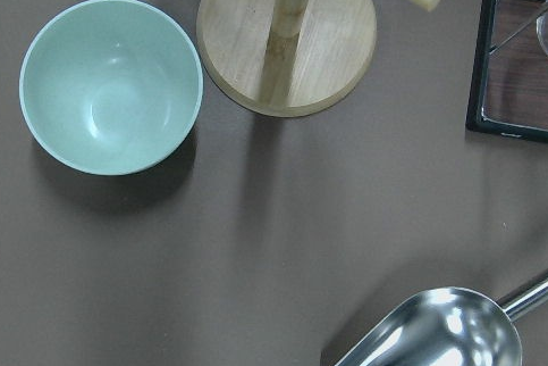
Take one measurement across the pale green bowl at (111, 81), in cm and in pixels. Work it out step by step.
True size ≈ 13.4 cm
Edges: (19, 86), (202, 86)
Apparent size = 202 - 19 = 183 px
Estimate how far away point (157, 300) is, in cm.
42.5
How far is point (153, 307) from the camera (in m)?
0.424
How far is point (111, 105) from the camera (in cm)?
43.1
